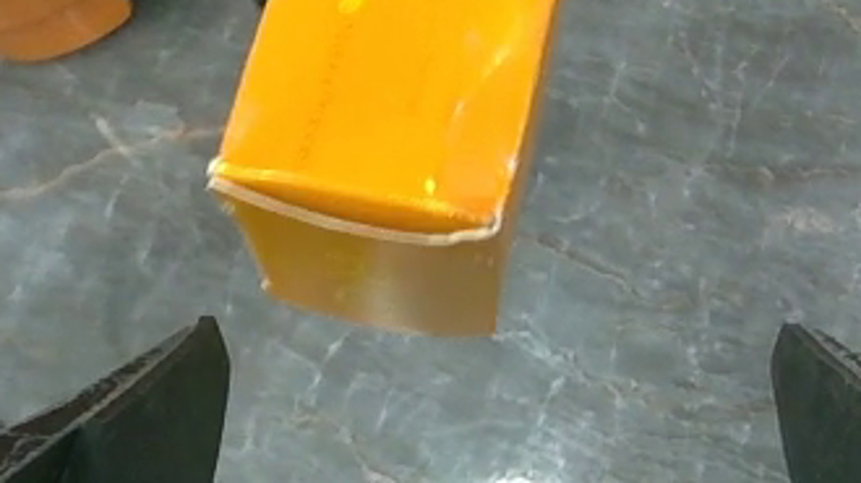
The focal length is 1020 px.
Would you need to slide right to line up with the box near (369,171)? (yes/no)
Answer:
no
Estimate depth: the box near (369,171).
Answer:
0.139 m
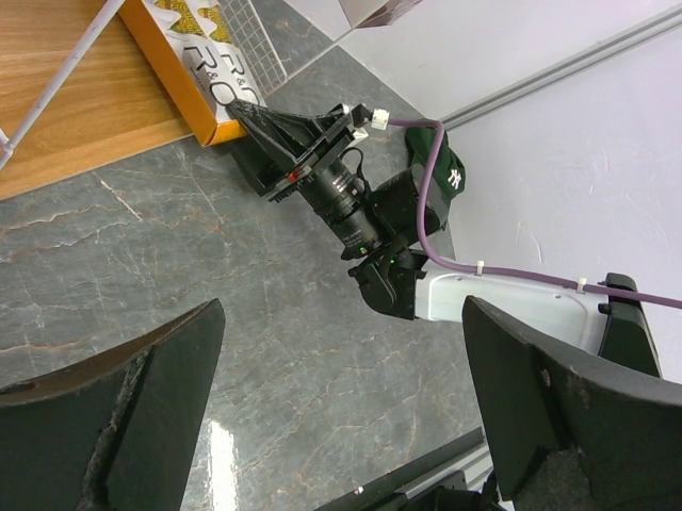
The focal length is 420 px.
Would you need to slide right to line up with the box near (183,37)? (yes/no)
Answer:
no
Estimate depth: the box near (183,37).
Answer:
0.390 m
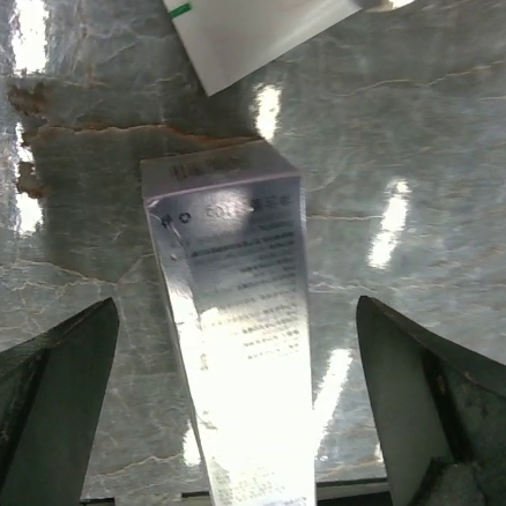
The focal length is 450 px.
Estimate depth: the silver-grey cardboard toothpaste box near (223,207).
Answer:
0.121 m
